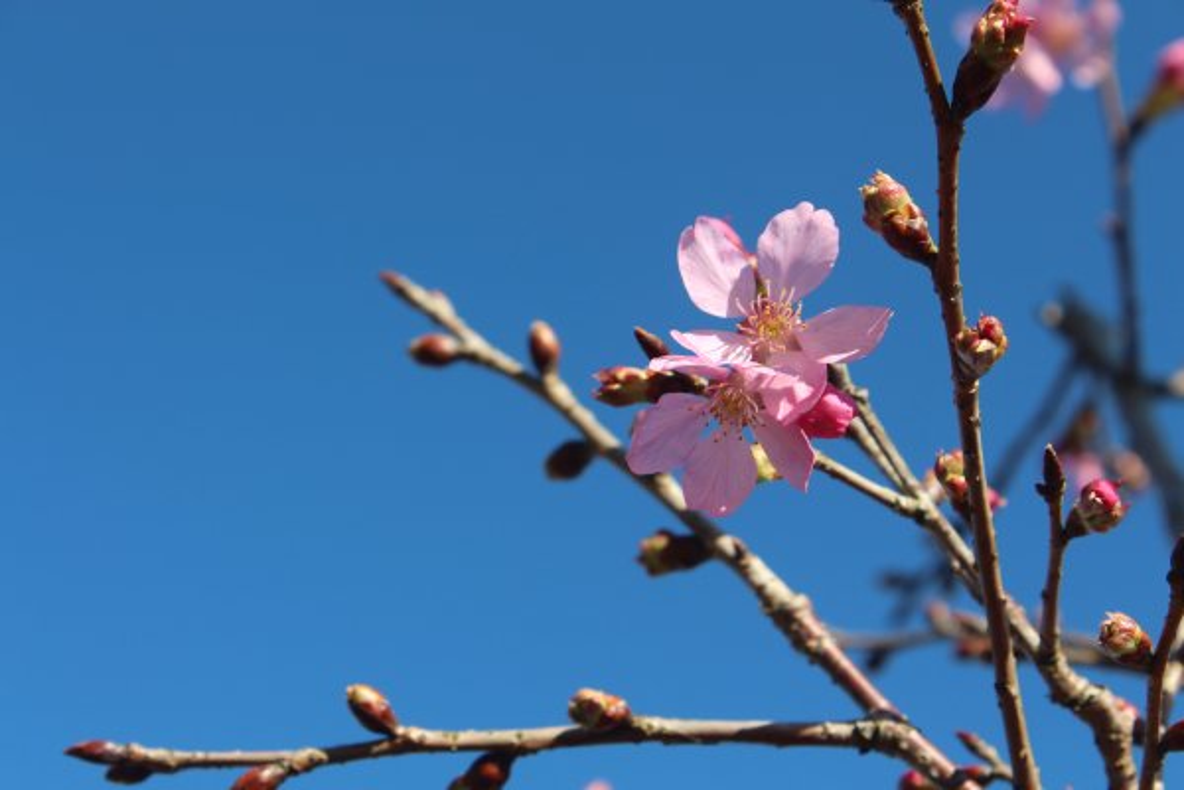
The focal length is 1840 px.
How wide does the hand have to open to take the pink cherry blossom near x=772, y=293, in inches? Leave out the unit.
1.3
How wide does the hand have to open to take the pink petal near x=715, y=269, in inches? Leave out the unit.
0.4
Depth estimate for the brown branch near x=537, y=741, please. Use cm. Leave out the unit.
28.4
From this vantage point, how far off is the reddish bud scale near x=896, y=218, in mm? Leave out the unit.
231
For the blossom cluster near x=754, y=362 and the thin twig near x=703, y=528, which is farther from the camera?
thin twig
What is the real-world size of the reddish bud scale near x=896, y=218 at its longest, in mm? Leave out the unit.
13
